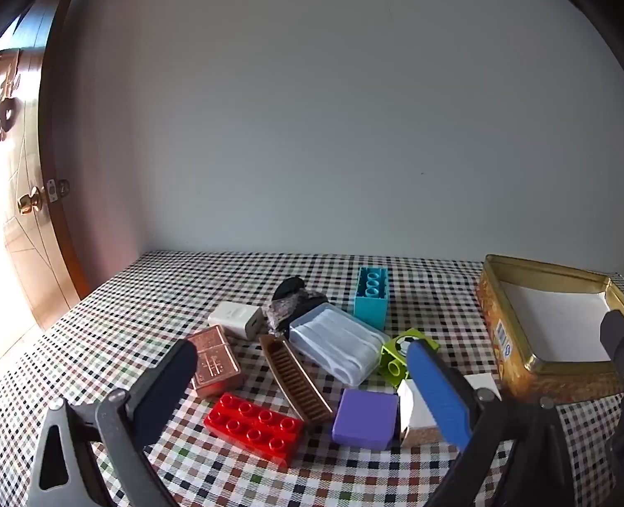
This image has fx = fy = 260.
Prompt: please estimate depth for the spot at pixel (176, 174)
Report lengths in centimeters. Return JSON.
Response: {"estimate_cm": 41.3}

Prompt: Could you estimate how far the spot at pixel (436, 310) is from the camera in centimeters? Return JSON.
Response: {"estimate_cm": 27.8}

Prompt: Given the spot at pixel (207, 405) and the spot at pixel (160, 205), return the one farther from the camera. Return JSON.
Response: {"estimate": "spot at pixel (160, 205)"}

